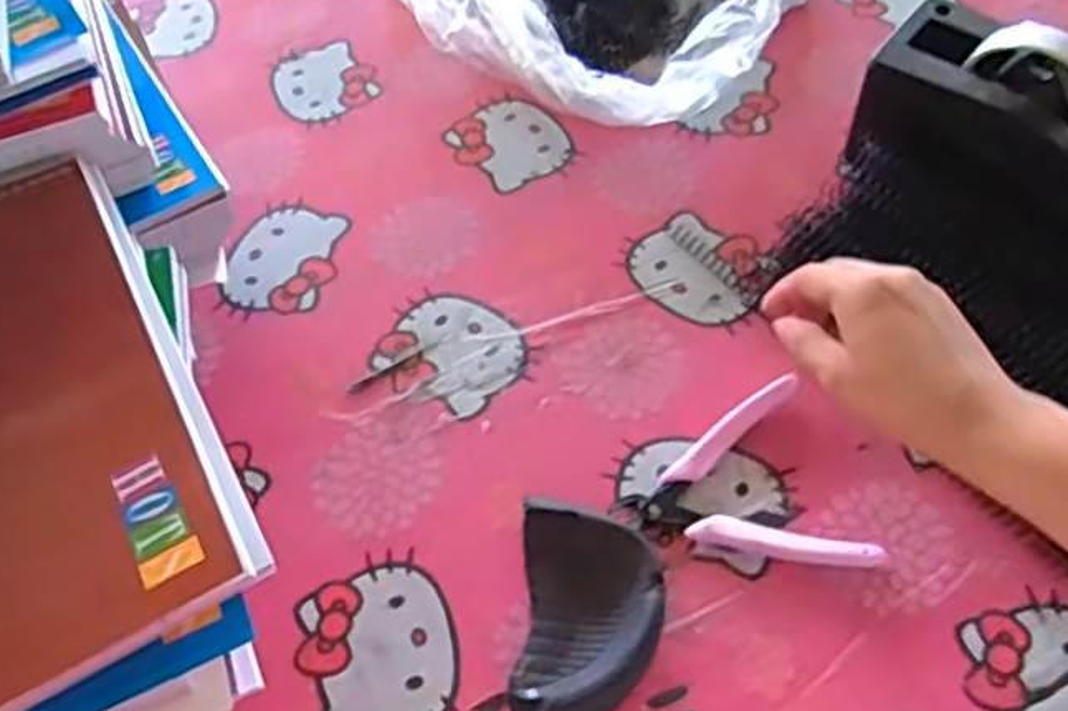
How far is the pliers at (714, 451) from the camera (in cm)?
49.2
